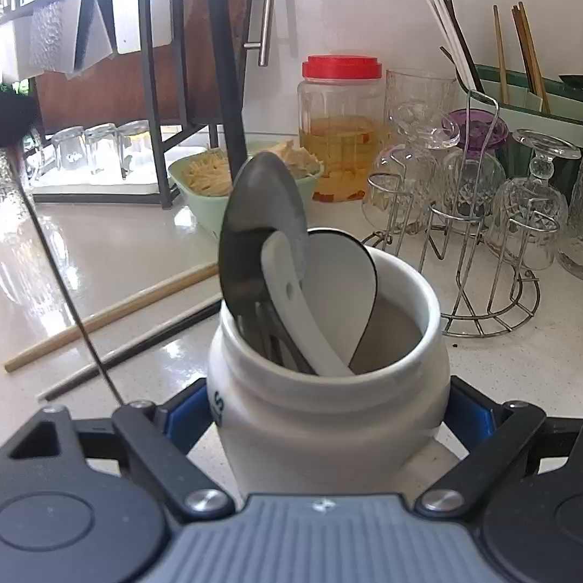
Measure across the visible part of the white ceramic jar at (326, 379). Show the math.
Real size: about 6.7 cm
Endpoints: (209, 400), (447, 359)
Apparent size = sqrt((447 - 209)^2 + (400 - 359)^2) = 242 px
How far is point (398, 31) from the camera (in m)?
0.43
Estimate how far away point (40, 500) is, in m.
0.04
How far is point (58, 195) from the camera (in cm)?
47.6
